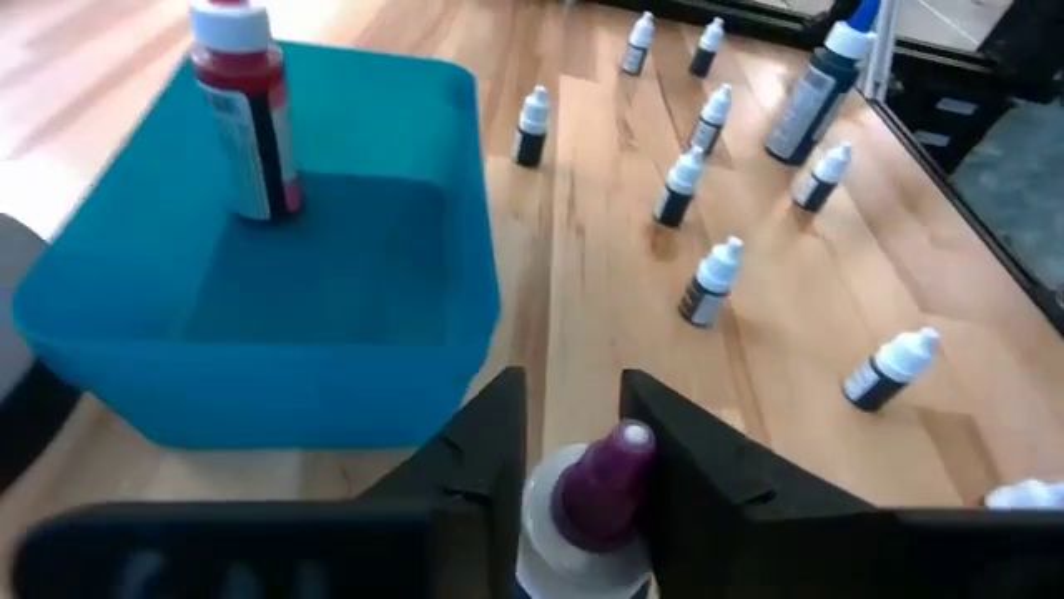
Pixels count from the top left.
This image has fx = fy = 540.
Query: With the teal rectangular box at (290, 333) as the fixed target, is the bottle at (238, 60) moved down or up in the image?
Result: down
Query: To get to the purple cap at (600, 490) in this view, which way must the teal rectangular box at (290, 333) slide, left or right?
Result: right
Query: Assuming the purple cap at (600, 490) stays put, should the bottle at (238, 60) be carried down or up in the picture to reach it?
Result: down
